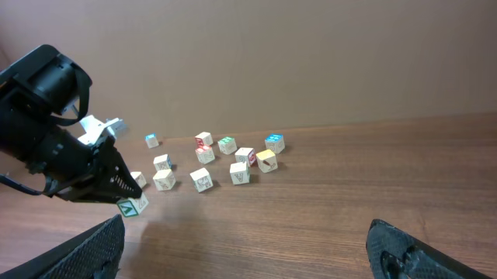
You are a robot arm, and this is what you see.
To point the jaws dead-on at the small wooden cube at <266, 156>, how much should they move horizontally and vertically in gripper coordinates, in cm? right by 3.6 centimetres; down by 15.4 centimetres
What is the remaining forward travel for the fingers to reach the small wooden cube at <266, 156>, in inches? 13.5 inches
